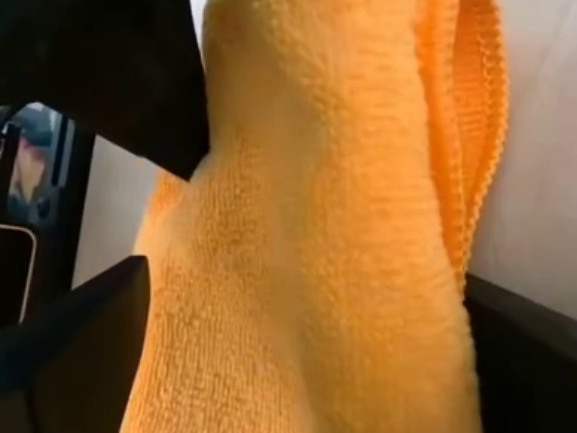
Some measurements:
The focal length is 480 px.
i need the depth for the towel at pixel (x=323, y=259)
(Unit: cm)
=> 8.2 centimeters.
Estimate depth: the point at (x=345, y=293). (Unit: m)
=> 0.081 meters.
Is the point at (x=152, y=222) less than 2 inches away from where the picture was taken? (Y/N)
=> N.
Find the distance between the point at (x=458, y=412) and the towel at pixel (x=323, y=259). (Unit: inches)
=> 1.3 inches.
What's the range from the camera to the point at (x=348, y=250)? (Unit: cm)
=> 8.0 centimeters.
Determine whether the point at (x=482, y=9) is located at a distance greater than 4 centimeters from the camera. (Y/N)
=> Y.
